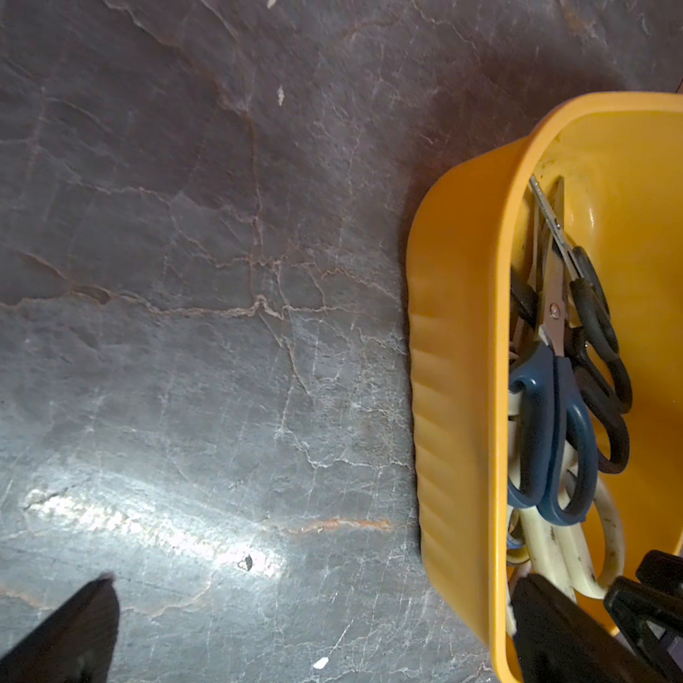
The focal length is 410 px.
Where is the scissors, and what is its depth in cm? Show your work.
Pixel: (553, 414)
Edges: (553, 524), (555, 246)
Size in pixels = √((555 - 553)² + (524 - 246)²) = 278 px
True size ≈ 12.5 cm
Depth = focal length · true size / size in pixels = 410 · 12.5 / 278 = 18.4 cm
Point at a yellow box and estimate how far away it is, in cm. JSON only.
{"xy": [639, 151], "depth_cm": 19.6}
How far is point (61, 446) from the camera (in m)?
0.14
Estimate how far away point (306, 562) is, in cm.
20.1
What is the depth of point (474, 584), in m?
0.18
